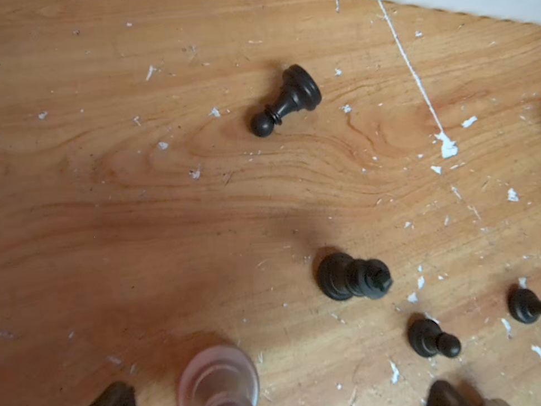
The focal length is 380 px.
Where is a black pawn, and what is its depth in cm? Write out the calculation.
Location: (299, 94)
Endpoints: (269, 134), (309, 75)
Size in the image = √((309 - 269)² + (134 - 75)²) = 71 px
Physical size ≈ 3.0 cm
Distance = focal length × physical size / size in the image = 380 × 3.0 / 71 = 16.1 cm
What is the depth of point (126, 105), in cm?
16.1
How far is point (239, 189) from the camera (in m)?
0.165
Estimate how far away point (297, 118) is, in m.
0.178
